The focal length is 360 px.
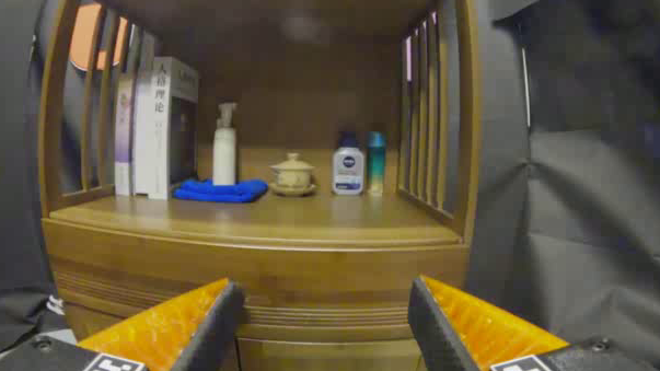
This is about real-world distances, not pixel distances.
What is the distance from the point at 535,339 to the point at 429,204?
460 millimetres

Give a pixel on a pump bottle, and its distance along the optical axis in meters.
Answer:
(224, 146), 0.677 meters

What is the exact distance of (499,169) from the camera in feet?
3.284

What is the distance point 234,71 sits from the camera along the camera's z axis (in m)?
0.700

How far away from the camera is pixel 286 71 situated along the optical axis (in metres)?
0.707

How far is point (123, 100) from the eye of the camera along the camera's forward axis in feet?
1.770

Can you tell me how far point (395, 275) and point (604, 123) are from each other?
0.783 metres

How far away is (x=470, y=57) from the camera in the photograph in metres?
0.371

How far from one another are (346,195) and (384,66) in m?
0.322

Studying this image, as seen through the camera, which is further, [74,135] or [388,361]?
[74,135]

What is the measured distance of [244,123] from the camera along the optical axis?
2.367 ft

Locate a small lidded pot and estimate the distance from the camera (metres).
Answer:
(292,174), 0.666 metres

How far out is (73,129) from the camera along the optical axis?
1.002m

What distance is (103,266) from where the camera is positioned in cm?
37.8

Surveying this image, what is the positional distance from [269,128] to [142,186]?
293 mm

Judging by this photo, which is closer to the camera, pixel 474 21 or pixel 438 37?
pixel 474 21

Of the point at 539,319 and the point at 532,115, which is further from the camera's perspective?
the point at 532,115

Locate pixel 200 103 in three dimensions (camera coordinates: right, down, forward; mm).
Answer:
(-275, -195, 707)

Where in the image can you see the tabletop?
(321, 215)

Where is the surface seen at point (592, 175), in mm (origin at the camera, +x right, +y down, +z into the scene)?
(689, -11, 761)

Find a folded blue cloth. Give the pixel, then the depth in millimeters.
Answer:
[220, 190], 593 millimeters

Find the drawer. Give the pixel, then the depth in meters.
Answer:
(266,271), 0.387 meters
